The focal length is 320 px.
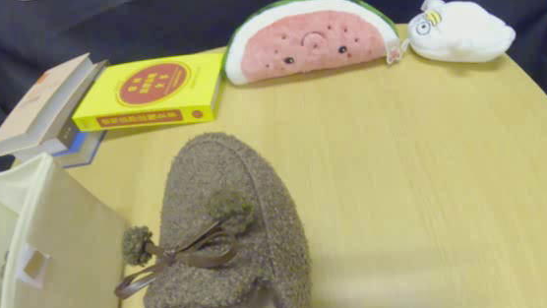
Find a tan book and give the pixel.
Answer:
(44,104)

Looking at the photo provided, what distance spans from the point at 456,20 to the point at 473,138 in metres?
0.249

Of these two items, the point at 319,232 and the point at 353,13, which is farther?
the point at 353,13

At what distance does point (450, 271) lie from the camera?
26.6cm

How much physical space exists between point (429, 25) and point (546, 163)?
33.0cm

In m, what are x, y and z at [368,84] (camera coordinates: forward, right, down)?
(0.512, 0.157, -0.139)

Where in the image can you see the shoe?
(229, 239)

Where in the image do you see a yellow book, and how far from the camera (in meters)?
(152, 92), 0.517 meters

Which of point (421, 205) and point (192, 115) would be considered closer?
point (421, 205)

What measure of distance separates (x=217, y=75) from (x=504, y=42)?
1.689 ft

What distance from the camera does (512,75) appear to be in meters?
0.476

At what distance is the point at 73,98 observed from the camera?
53.9cm

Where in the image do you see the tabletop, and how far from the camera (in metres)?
(462, 170), 0.356 metres

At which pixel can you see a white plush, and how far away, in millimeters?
(462, 31), 430 millimeters

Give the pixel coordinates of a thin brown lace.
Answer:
(187,256)

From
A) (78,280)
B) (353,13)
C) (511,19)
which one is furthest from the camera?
(511,19)

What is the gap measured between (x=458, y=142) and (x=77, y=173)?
614mm

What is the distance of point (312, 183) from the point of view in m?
0.385

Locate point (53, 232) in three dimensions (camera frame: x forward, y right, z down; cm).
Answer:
(25.4, -22.8, 8.1)

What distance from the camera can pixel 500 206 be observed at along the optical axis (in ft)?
1.008

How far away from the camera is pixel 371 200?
0.352 meters

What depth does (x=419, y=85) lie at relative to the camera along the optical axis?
0.488 meters

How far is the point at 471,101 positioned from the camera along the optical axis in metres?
0.442
